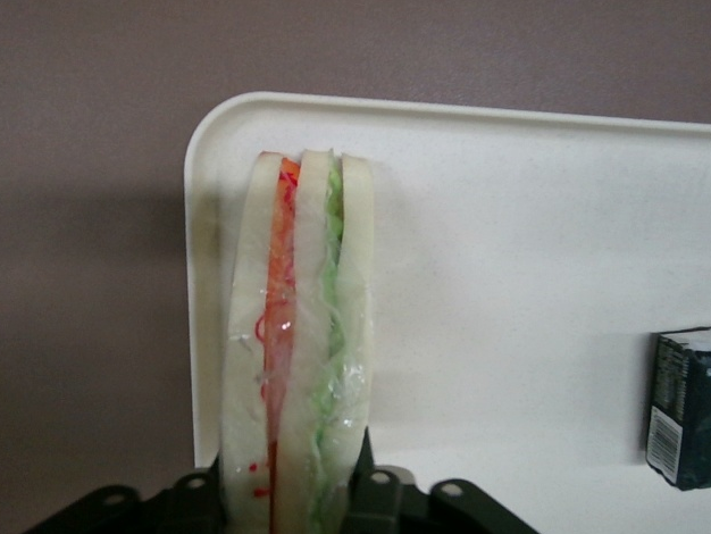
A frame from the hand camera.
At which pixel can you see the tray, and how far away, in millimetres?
503,255, 210 millimetres
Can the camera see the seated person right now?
nope
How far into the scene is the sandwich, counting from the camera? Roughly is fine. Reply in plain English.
The distance from the camera to the sandwich comes out to 131 millimetres.
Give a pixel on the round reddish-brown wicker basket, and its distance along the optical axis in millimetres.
The camera can't see the round reddish-brown wicker basket from here.
